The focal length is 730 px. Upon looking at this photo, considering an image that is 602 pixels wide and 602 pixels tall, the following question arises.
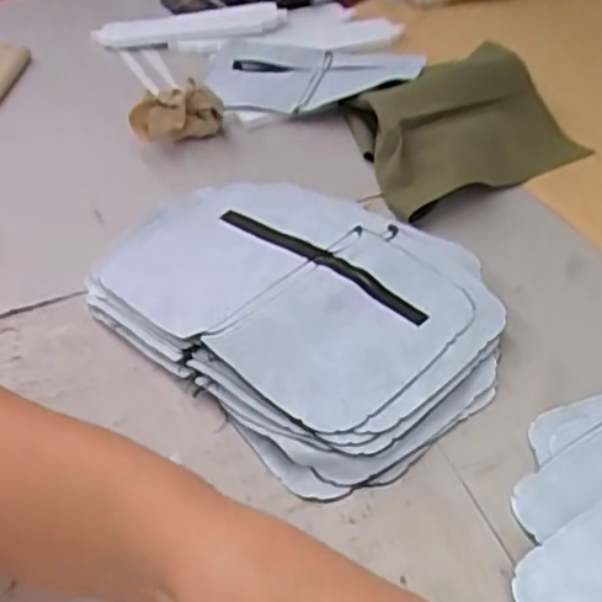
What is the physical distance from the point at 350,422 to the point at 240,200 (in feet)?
0.622

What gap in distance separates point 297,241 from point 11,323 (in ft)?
0.576

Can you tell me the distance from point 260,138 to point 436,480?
0.364 m

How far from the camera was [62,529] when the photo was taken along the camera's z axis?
22.4 centimetres

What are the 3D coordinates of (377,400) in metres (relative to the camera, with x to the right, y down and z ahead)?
(0.038, 0.049, 0.355)

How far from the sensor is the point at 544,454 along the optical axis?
1.121 ft

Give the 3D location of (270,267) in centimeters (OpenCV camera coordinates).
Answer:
(-1.8, -1.9, 41.9)

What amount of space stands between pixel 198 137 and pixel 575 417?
0.375 meters

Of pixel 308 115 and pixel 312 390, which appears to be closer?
pixel 312 390

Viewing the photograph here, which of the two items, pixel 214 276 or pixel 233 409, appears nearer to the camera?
pixel 233 409

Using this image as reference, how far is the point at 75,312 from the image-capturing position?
1.448 feet

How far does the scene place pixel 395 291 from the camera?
411mm

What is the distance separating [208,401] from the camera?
377 millimetres

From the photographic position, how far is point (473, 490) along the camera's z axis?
333 millimetres

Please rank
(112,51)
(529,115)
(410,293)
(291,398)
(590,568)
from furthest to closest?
(112,51) > (529,115) > (410,293) > (291,398) > (590,568)

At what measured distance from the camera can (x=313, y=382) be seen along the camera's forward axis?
359 millimetres

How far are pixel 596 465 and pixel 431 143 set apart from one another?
0.890ft

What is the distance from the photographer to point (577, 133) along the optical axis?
0.552 metres

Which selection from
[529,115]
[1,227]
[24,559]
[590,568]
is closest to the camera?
[24,559]

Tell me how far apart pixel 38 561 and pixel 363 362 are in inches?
7.36

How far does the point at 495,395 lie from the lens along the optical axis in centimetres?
37.3

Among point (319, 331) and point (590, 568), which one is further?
point (319, 331)

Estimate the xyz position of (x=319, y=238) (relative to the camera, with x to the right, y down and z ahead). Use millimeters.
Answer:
(11, -38, 448)
